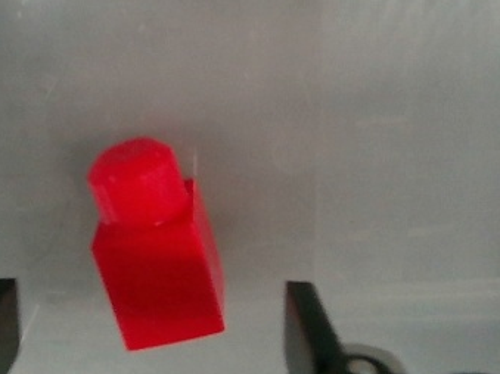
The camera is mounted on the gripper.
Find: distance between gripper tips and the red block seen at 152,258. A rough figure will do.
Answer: 2 centimeters
